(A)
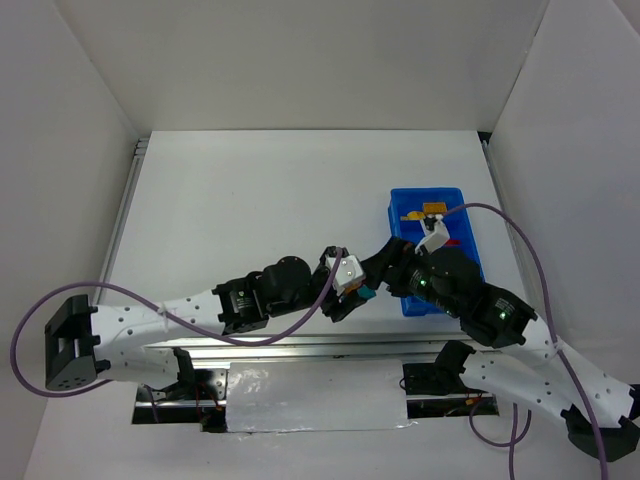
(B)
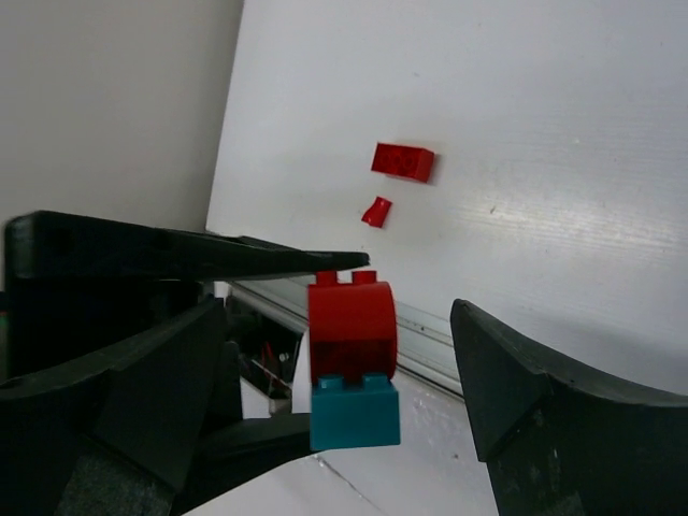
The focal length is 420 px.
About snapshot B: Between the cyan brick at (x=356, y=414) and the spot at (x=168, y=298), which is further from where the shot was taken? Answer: The spot at (x=168, y=298).
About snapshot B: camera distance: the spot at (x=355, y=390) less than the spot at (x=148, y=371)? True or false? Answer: False.
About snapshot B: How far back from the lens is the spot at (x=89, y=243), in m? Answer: 0.143 metres.
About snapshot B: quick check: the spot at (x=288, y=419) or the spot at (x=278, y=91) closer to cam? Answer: The spot at (x=288, y=419).
